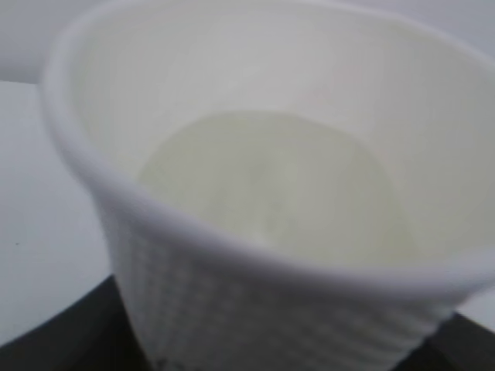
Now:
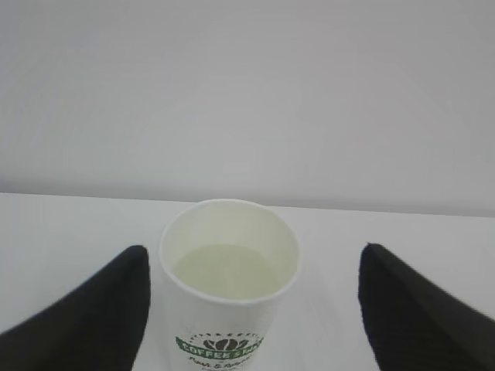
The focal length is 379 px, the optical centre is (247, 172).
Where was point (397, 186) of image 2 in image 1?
out of view
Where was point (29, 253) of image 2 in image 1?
out of view
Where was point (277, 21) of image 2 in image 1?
out of view
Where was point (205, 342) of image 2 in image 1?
out of view
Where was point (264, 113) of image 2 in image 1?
out of view
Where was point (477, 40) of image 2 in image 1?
out of view
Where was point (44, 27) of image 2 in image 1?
out of view
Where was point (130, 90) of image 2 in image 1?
out of view
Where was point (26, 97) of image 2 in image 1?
out of view
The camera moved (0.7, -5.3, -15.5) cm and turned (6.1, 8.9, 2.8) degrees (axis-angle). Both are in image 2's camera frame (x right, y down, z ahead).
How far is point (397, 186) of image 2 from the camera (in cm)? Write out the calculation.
In image 1: out of view, so can't triangulate
Depth ≈ 50.6 cm
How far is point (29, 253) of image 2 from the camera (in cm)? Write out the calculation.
In image 1: out of view, so can't triangulate
Depth ≈ 34.6 cm
